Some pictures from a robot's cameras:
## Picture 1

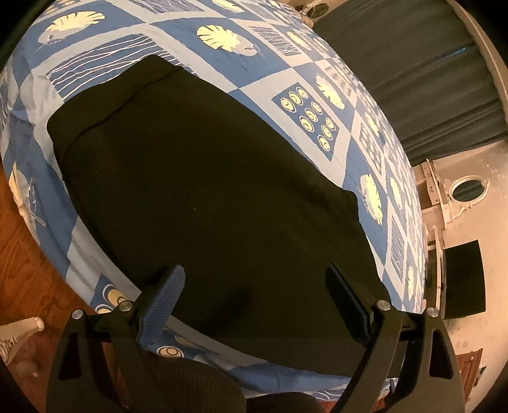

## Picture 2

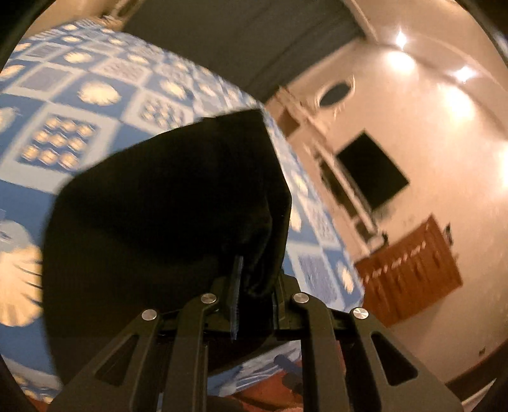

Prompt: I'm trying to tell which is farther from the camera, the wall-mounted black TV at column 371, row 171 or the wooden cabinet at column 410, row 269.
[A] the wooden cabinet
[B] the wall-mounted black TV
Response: B

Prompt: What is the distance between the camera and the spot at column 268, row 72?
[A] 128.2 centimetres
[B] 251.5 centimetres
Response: B

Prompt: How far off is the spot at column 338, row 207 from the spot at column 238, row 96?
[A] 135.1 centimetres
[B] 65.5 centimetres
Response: A

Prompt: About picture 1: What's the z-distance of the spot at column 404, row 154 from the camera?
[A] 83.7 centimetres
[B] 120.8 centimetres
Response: B

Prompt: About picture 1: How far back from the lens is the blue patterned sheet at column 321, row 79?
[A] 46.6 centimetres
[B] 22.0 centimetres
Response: A

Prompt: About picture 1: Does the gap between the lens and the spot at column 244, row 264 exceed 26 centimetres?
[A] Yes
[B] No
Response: B

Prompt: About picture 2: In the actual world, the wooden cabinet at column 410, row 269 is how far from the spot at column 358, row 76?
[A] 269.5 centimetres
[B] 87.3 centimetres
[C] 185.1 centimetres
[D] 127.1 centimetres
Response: A

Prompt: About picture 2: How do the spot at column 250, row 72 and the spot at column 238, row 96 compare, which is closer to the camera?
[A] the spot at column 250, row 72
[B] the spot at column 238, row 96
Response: B

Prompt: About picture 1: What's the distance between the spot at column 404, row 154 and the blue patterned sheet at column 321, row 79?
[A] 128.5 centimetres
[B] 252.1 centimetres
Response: A

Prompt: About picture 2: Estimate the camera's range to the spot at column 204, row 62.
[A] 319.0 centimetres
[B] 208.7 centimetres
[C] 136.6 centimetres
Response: B

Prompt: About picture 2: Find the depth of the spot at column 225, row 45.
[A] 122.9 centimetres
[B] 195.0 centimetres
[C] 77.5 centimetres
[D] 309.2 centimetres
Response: B

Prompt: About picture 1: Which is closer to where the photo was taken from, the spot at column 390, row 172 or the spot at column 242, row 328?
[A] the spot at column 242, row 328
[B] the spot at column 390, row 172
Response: A

